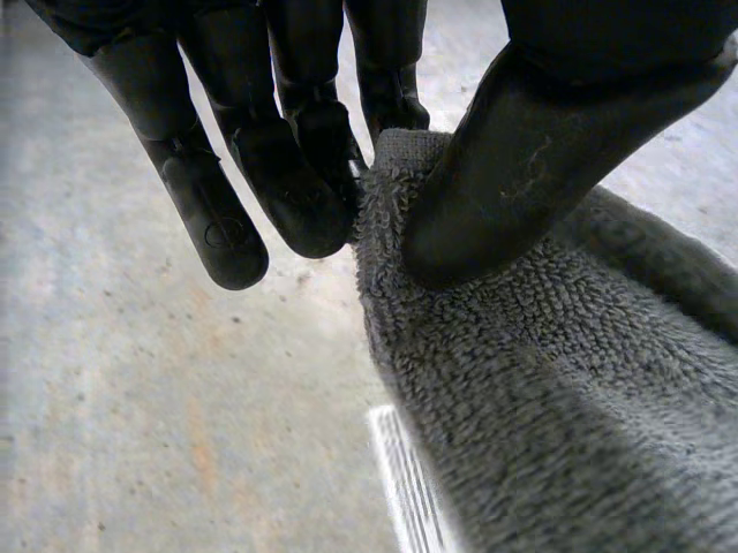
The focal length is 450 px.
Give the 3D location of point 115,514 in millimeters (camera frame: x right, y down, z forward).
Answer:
(-261, 241, 460)

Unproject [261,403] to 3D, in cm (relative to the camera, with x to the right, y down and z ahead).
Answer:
(-12.7, 14.4, 52.7)

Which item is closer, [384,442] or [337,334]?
[384,442]

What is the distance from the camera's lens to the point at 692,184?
74.1cm

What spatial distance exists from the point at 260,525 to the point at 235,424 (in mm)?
111

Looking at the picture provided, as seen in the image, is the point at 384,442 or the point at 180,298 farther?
the point at 180,298

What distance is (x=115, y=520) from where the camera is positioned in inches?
17.99

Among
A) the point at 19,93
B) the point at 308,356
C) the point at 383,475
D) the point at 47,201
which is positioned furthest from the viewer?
the point at 19,93

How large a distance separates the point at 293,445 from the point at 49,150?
672 mm

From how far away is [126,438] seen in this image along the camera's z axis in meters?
0.503

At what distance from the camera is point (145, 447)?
497 mm

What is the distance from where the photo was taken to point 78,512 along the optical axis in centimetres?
46.0

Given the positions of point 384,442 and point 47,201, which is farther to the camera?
point 47,201

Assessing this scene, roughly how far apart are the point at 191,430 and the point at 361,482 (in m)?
0.199

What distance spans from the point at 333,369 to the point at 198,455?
0.579 feet

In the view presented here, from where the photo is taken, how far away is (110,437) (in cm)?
50.2

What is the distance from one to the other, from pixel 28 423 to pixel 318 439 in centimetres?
33.2

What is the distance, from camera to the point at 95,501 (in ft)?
1.529

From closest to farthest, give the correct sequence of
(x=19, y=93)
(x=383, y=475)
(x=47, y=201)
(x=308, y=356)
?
(x=383, y=475) < (x=308, y=356) < (x=47, y=201) < (x=19, y=93)

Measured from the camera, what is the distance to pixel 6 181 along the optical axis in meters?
0.726

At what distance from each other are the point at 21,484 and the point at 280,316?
0.325 m

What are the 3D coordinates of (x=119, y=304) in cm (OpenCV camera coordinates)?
(-33.4, 3.3, 59.9)

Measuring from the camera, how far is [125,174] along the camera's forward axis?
0.738 meters
